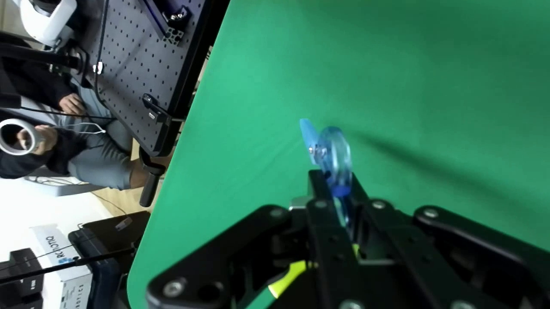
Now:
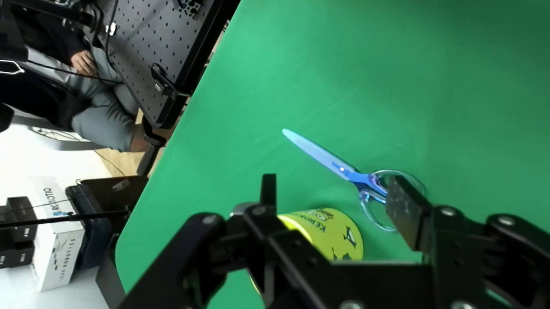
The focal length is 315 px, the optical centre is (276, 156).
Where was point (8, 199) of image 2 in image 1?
[11, 253]
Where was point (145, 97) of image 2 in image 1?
[139, 128]
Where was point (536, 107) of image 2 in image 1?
[519, 76]
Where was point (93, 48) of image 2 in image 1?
[80, 89]
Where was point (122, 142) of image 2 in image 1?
[121, 180]
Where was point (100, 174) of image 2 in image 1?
[101, 215]
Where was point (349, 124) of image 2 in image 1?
[343, 122]
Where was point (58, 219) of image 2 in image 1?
[64, 265]
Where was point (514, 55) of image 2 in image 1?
[489, 32]
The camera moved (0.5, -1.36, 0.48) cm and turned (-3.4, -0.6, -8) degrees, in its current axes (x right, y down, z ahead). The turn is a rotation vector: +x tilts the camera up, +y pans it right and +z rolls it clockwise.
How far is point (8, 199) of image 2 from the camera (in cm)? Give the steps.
In image 1: (11, 253)
Lens distortion: small
Corrected for the turn = (11, 253) rotated by (3.4, 0.6, 8) degrees = (11, 196)
Parallax in x = 11 − 8 = 3 px, too small to triangulate
Depth ≈ 137.3 cm
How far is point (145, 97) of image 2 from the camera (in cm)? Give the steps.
In image 1: (139, 128)
Lens distortion: small
Corrected for the turn = (139, 128) rotated by (3.4, 0.6, 8) degrees = (148, 91)
Parallax in y = 91 − 97 = -6 px, too small to triangulate
Depth ≈ 62.7 cm
